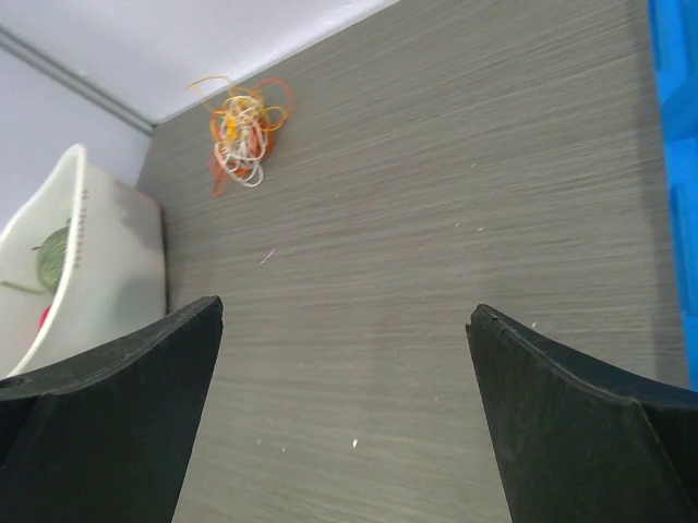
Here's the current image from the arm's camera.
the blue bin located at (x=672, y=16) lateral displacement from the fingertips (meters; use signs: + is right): 0.20
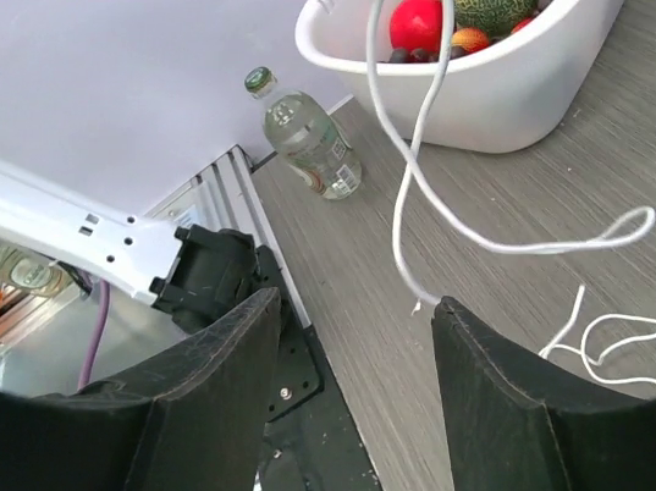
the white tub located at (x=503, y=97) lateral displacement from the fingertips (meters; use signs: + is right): 0.12
